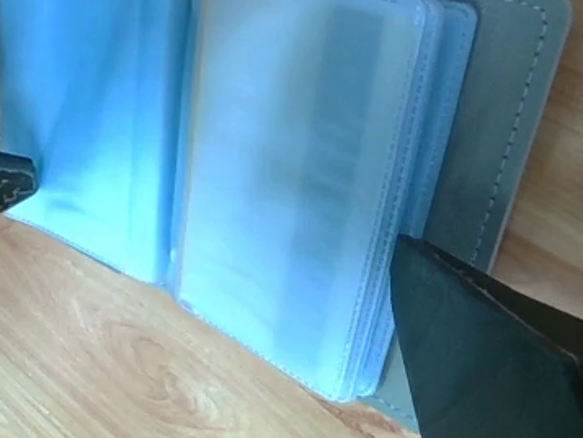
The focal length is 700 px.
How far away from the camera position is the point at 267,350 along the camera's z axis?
0.589ft

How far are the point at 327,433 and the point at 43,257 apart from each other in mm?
112

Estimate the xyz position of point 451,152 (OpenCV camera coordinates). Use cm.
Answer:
(3.2, -1.4, 15.1)

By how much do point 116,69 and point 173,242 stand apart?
4.9 centimetres

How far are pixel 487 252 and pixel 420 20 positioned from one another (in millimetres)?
51

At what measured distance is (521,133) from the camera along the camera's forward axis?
144 millimetres

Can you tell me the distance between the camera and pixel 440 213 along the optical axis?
15.6 centimetres

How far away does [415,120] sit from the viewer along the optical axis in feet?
0.464

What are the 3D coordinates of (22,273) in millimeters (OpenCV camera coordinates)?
(-99, 20, 248)

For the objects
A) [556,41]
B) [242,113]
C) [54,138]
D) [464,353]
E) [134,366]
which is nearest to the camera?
[464,353]

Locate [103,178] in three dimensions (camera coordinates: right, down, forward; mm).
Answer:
(-53, -11, 192)

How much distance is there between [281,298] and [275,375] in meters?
0.043

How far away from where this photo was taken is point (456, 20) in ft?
0.452

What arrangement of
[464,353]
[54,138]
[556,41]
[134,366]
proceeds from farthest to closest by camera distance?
[134,366] > [54,138] > [556,41] > [464,353]

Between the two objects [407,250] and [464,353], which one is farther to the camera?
[407,250]

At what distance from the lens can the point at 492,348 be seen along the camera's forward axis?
105mm

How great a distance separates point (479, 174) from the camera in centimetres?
15.0

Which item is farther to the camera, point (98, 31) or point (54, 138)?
point (54, 138)

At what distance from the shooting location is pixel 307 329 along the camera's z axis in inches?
6.69

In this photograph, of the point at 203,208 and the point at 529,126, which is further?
the point at 203,208

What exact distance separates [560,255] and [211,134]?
0.080m

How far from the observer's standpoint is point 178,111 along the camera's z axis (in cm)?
17.5

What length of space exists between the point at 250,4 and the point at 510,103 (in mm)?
56
